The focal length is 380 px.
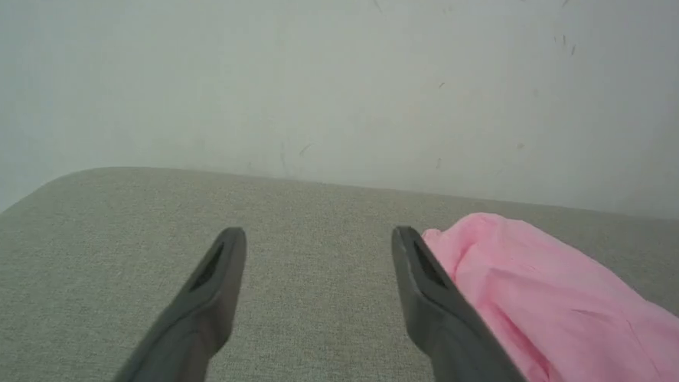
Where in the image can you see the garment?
(595, 346)

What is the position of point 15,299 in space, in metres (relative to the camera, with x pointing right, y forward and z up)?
(-0.253, 0.281, -0.085)

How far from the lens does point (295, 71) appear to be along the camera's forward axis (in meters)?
0.575

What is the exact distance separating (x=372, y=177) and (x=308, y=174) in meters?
0.111

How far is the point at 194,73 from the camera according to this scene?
0.578 meters

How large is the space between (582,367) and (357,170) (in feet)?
1.543

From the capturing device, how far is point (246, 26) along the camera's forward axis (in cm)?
54.3

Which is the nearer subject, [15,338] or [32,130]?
[15,338]

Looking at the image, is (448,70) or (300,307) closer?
(300,307)

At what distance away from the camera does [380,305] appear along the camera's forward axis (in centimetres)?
29.8

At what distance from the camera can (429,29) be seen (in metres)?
0.539

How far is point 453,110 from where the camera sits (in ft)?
1.965

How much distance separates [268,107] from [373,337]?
434mm

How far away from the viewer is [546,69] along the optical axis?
0.563 meters

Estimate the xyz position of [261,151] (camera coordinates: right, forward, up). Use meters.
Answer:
(-0.136, 0.642, 0.067)

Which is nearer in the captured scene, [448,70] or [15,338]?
[15,338]

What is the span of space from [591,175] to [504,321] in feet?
1.706

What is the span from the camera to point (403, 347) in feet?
0.870
